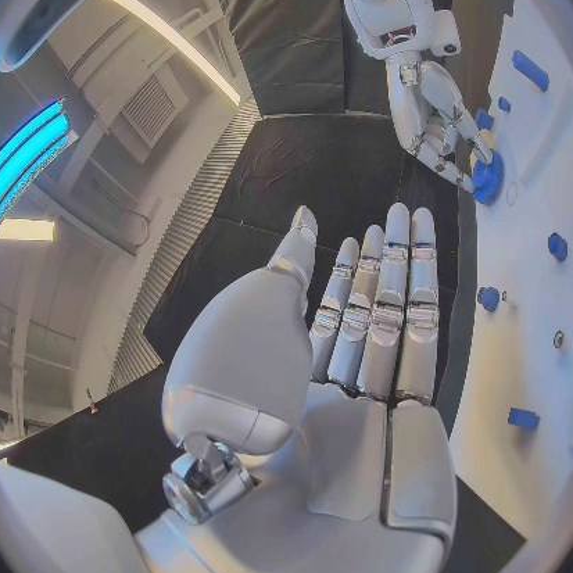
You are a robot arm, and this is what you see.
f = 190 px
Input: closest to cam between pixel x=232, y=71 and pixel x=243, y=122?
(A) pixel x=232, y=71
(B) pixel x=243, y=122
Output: B
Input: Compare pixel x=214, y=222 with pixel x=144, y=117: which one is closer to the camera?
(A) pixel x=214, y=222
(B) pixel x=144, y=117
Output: A
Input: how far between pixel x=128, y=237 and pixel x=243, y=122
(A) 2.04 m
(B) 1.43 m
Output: B
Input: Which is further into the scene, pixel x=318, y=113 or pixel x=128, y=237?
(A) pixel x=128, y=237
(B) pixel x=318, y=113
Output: A
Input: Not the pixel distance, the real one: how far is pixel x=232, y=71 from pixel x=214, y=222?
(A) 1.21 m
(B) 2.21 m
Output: B
